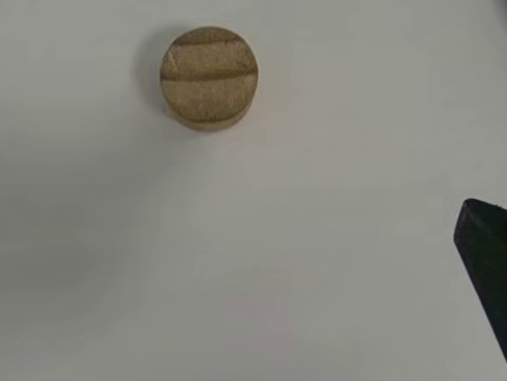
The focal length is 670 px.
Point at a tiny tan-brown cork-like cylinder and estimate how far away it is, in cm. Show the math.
Position in the image: (209, 66)
Endpoints: (209, 27), (209, 130)
Size in pixels = 130 - 27 = 103 px
True size ≈ 3.4 cm
Distance from the camera = focal length × true size / size in pixels = 670 × 3.4 / 103 = 22.1 cm
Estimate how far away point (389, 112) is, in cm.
23.5
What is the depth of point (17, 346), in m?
0.250
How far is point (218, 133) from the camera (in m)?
0.241
